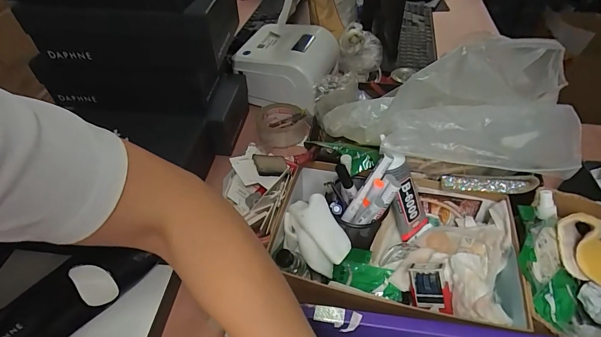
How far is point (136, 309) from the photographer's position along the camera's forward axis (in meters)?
0.488

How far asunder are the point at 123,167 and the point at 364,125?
341mm

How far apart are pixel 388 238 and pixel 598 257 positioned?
9.90 inches

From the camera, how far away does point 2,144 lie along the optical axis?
0.646ft

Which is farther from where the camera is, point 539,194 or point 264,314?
point 539,194

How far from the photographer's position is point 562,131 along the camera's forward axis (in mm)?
405

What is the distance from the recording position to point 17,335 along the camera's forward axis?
40.4cm

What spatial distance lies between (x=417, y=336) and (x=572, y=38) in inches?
65.73

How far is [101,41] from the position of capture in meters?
0.513

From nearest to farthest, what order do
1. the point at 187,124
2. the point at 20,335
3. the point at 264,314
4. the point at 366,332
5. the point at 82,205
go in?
the point at 82,205 → the point at 264,314 → the point at 366,332 → the point at 20,335 → the point at 187,124

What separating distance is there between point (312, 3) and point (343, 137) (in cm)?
42.7

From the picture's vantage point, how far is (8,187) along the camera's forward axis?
20.1cm

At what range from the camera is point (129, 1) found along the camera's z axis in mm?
460

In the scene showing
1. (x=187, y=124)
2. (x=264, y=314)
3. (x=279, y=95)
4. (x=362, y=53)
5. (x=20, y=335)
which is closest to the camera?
(x=264, y=314)

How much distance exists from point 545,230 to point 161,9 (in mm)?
583

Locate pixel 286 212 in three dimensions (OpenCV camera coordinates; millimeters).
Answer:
(-19, 61, 469)

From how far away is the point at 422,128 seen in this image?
0.423 m

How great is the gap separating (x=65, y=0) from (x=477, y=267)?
0.652 m

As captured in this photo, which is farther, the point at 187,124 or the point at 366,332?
the point at 187,124

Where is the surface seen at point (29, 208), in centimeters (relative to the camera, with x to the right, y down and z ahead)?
(-16.5, 2.5, 20.7)

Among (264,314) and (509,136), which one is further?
(509,136)

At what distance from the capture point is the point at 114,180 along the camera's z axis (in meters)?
0.239

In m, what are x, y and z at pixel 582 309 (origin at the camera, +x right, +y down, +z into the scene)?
(0.330, 0.166, 0.398)
